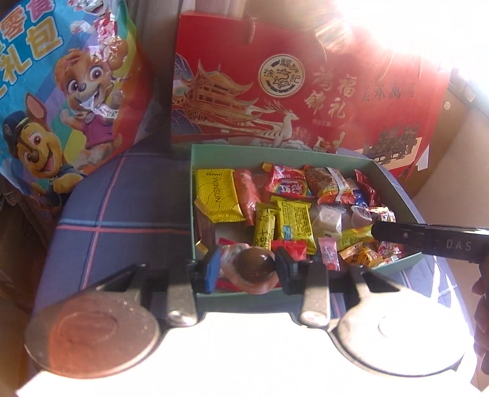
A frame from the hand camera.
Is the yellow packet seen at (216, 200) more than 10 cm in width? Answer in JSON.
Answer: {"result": false}
